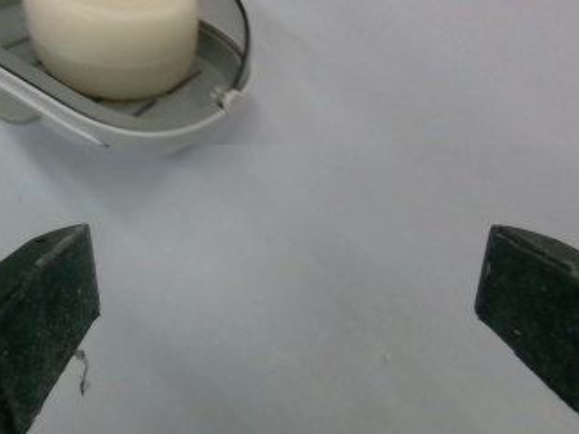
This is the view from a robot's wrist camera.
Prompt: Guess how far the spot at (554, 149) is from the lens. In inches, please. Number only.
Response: 7.8

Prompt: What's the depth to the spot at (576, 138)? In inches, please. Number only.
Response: 7.9

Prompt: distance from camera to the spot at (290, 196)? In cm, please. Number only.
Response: 19.0

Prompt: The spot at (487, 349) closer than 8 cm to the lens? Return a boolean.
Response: False

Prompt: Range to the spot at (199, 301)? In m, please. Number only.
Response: 0.177

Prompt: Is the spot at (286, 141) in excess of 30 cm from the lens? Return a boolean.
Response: False

